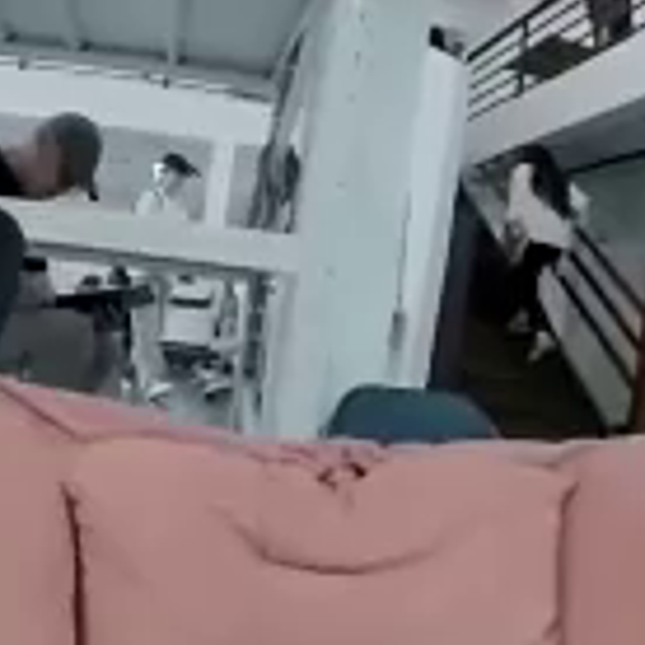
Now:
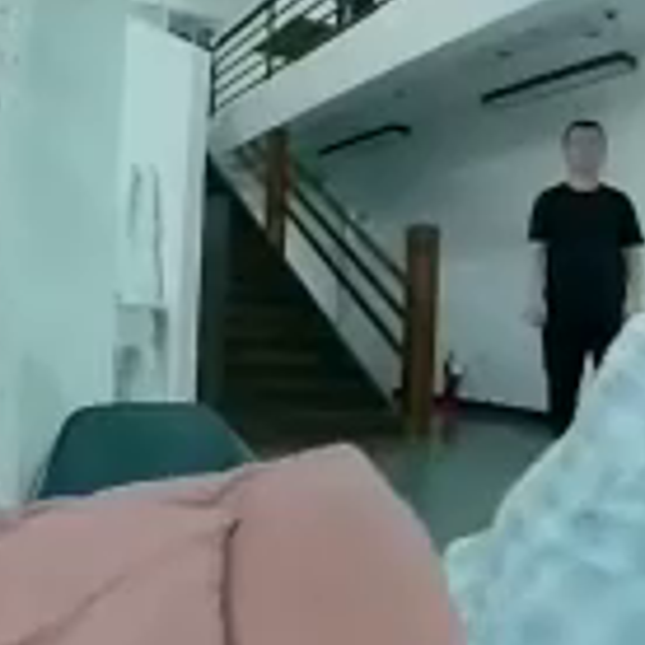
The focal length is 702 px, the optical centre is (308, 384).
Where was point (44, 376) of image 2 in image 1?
[329, 351]
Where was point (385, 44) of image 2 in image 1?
[643, 69]
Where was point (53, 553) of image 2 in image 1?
[426, 486]
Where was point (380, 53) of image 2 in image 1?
[638, 78]
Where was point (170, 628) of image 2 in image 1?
[517, 568]
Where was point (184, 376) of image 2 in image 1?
[417, 378]
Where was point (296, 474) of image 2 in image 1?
[627, 452]
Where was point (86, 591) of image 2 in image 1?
[455, 521]
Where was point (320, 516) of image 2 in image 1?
out of view
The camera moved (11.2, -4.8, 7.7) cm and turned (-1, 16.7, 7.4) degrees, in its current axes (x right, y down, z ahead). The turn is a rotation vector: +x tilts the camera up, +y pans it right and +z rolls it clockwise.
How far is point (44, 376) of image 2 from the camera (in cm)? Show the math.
Match in image 1: (329, 351)
Lens distortion: too large to triangulate
Depth by eye ≈ 131.4 cm
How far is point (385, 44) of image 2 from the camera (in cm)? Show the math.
Match in image 1: (643, 69)
Lens distortion: too large to triangulate
Depth by eye ≈ 447.0 cm
